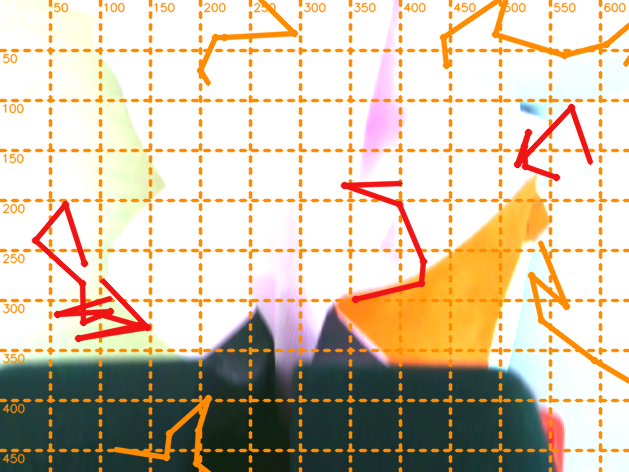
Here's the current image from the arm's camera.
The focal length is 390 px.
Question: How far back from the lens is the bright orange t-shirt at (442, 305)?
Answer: ~31.8 cm

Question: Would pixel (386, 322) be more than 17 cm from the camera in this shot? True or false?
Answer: True

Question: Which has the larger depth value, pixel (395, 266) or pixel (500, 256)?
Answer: Pixel (500, 256)

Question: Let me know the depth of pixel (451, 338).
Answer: ~32.3 cm

